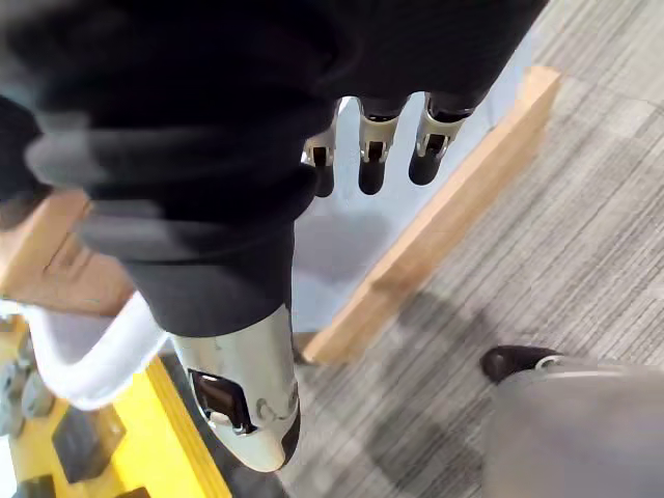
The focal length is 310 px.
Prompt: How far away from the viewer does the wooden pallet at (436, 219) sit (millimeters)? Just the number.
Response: 457

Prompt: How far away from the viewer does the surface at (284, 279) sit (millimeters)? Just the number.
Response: 65

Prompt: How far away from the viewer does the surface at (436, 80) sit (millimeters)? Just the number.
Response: 77

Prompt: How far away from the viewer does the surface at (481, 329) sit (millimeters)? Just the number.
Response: 550

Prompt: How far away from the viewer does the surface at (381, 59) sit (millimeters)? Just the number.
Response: 65

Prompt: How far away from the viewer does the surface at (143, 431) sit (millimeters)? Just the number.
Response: 551

